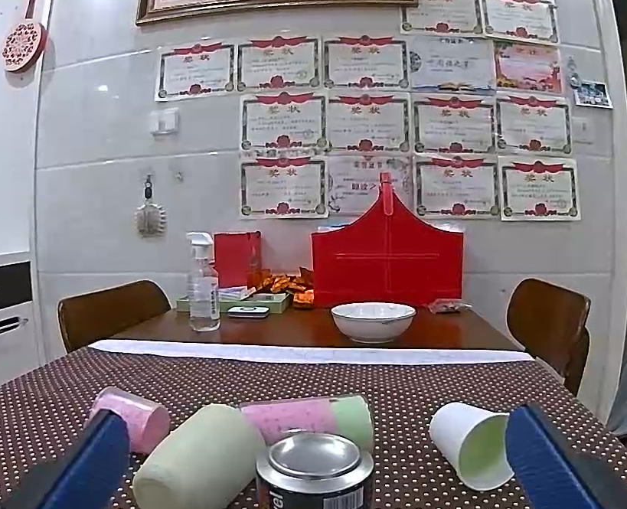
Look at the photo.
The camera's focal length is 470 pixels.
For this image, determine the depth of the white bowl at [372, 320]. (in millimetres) 875 millimetres from the camera.
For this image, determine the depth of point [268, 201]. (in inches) Approximately 58.1 inches.
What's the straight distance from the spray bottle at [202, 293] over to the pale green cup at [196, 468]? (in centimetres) About 72.4 centimetres apart.
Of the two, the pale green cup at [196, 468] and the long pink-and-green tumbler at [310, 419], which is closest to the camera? The pale green cup is closer to the camera.
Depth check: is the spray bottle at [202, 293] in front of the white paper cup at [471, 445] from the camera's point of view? no
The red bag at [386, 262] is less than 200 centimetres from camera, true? yes
